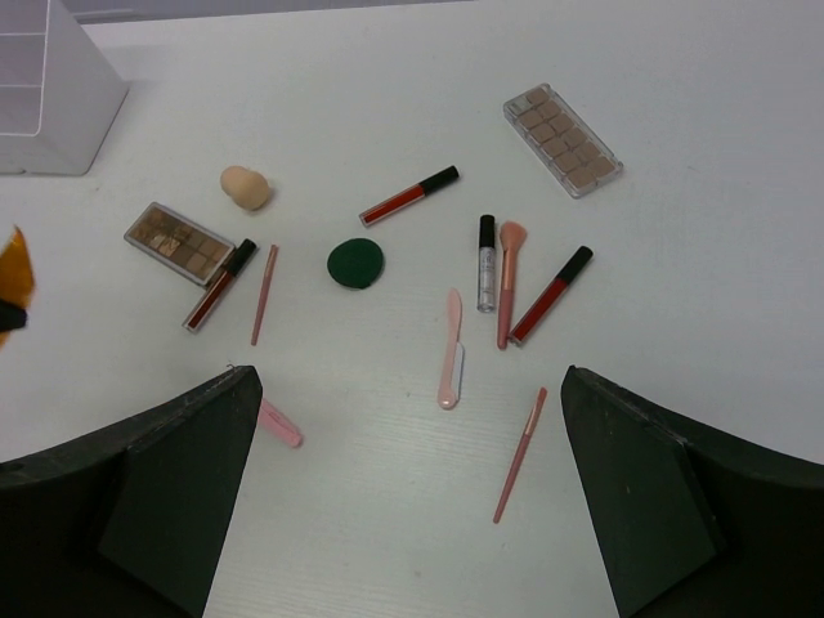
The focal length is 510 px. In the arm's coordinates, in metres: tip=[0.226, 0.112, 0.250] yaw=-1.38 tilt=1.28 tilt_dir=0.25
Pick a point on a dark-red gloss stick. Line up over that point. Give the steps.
Dark-red gloss stick: pixel (219, 285)
Spot straight below the gripper: (474, 470)
Error right in the picture ≈ -0.231 m
Error up in the picture ≈ 0.172 m
Picture right, in the arm's axes = (cos(yaw), sin(yaw)) = (cos(-1.38), sin(-1.38)) = (0.190, -0.982)
Picture up, in the arm's axes = (-sin(yaw), cos(yaw)) = (0.982, 0.190)
Move = error right × picture right + error up × picture up = -0.231 × (0.190, -0.982) + 0.172 × (0.982, 0.190) = (0.125, 0.260) m
New position = tip + move = (0.226, 0.112) + (0.125, 0.260) = (0.351, 0.372) m
Distance to move = √(0.125² + 0.260²) = 0.288 m
Lined up before the move (within 0.02 m)? 0.288 ≥ 0.02, so no
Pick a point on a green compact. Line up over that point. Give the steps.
Green compact: pixel (353, 263)
Spot straight below the gripper: (474, 470)
Error right in the picture ≈ -0.100 m
Error up in the picture ≈ 0.182 m
Picture right, in the arm's axes = (cos(yaw), sin(yaw)) = (cos(-1.38), sin(-1.38)) = (0.190, -0.982)
Picture up, in the arm's axes = (-sin(yaw), cos(yaw)) = (0.982, 0.190)
Move = error right × picture right + error up × picture up = -0.100 × (0.190, -0.982) + 0.182 × (0.982, 0.190) = (0.160, 0.133) m
New position = tip + move = (0.226, 0.112) + (0.160, 0.133) = (0.386, 0.245) m
Distance to move = √(0.160² + 0.133²) = 0.208 m
Lined up before the move (within 0.02 m)? 0.208 ≥ 0.02, so no
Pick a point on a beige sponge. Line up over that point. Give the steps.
Beige sponge: pixel (245, 187)
Spot straight below the gripper: (474, 470)
Error right in the picture ≈ -0.207 m
Error up in the picture ≈ 0.265 m
Picture right, in the arm's axes = (cos(yaw), sin(yaw)) = (cos(-1.38), sin(-1.38)) = (0.190, -0.982)
Picture up, in the arm's axes = (-sin(yaw), cos(yaw)) = (0.982, 0.190)
Move = error right × picture right + error up × picture up = -0.207 × (0.190, -0.982) + 0.265 × (0.982, 0.190) = (0.221, 0.254) m
New position = tip + move = (0.226, 0.112) + (0.221, 0.254) = (0.447, 0.366) m
Distance to move = √(0.221² + 0.254²) = 0.337 m
Lined up before the move (within 0.02 m)? 0.337 ≥ 0.02, so no
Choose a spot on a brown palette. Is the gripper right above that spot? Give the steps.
Brown palette: pixel (179, 242)
Spot straight below the gripper: (474, 470)
Error right in the picture ≈ -0.287 m
Error up in the picture ≈ 0.227 m
Picture right, in the arm's axes = (cos(yaw), sin(yaw)) = (cos(-1.38), sin(-1.38)) = (0.190, -0.982)
Picture up, in the arm's axes = (-sin(yaw), cos(yaw)) = (0.982, 0.190)
Move = error right × picture right + error up × picture up = -0.287 × (0.190, -0.982) + 0.227 × (0.982, 0.190) = (0.168, 0.325) m
New position = tip + move = (0.226, 0.112) + (0.168, 0.325) = (0.394, 0.437) m
Distance to move = √(0.168² + 0.325²) = 0.366 m
Lined up (within 0.02 m)? 0.366 ≥ 0.02, so no
